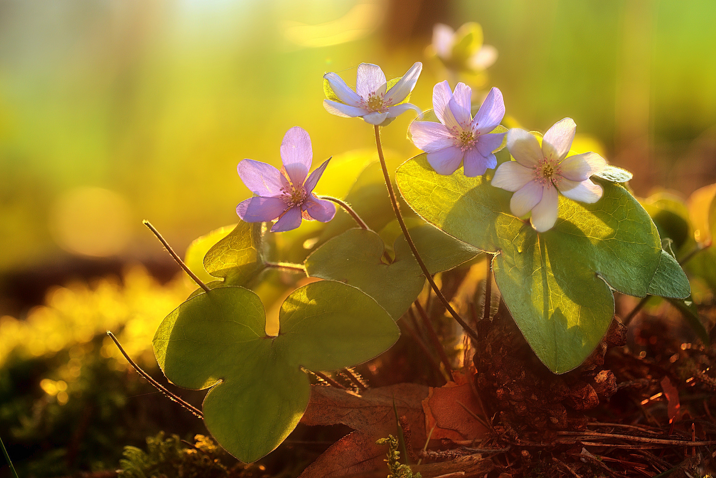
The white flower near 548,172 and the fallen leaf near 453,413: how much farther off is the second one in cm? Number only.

2.1

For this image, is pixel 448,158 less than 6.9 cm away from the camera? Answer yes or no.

No

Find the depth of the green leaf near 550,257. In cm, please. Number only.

13.4

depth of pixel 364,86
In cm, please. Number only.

13.4

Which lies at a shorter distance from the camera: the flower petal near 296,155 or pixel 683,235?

flower petal near 296,155

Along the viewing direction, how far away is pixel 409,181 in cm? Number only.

13.3

